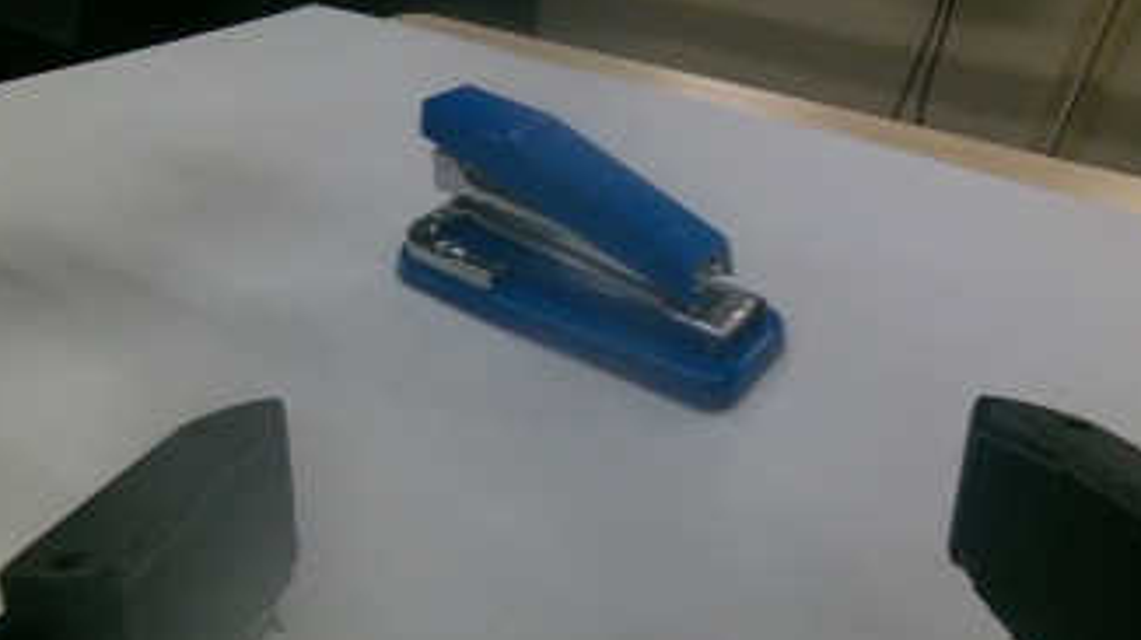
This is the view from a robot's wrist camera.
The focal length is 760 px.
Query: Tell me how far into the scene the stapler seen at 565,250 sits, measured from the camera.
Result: Looks like 24.4 centimeters.
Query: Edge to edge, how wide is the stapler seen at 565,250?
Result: The stapler seen at 565,250: about 5.8 centimeters.
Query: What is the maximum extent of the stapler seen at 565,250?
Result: It measures roughly 12.8 centimeters.
